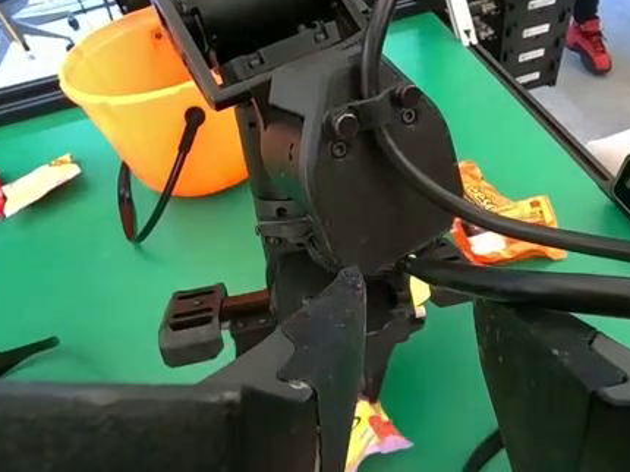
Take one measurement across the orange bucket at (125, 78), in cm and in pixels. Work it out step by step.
Actual size ≈ 19.1 cm
Edges: (95, 32), (219, 191)
Size in the image = √((219 − 95)² + (191 − 32)²) = 202 px
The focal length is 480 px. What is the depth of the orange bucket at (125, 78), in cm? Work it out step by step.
Distance = focal length × actual size / size in the image = 480 × 19.1 / 202 = 45.4 cm
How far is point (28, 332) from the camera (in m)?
0.39
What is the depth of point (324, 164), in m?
0.15
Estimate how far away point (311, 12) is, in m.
0.21
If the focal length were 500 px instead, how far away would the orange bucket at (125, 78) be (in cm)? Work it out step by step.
Distance = focal length × actual size / size in the image = 500 × 19.1 / 202 = 47.3 cm
